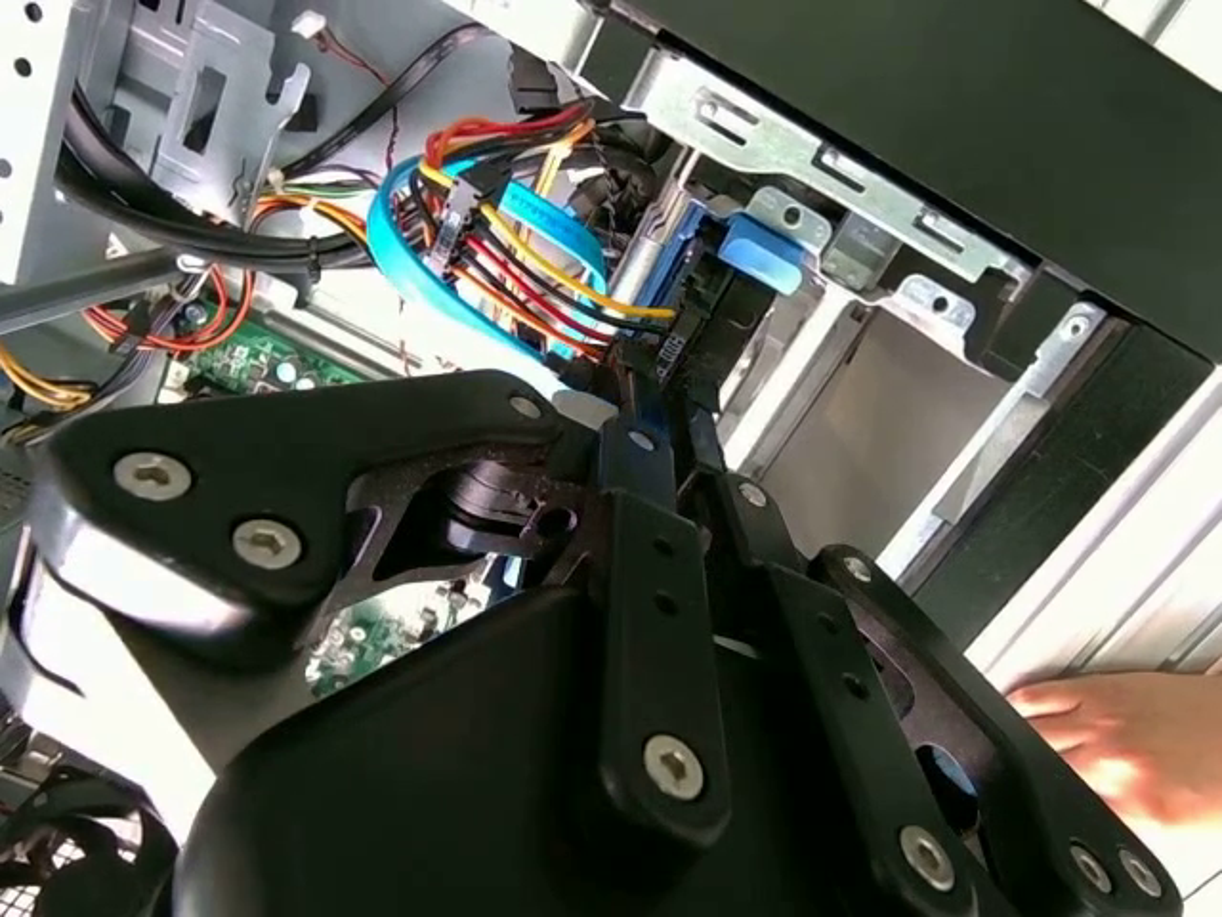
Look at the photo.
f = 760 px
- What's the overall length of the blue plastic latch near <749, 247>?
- close to 1.7 centimeters
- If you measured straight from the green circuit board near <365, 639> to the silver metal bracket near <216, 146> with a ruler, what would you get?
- Straight line: 22.9 centimeters.
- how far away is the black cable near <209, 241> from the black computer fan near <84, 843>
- The distance is about 27.4 centimeters.
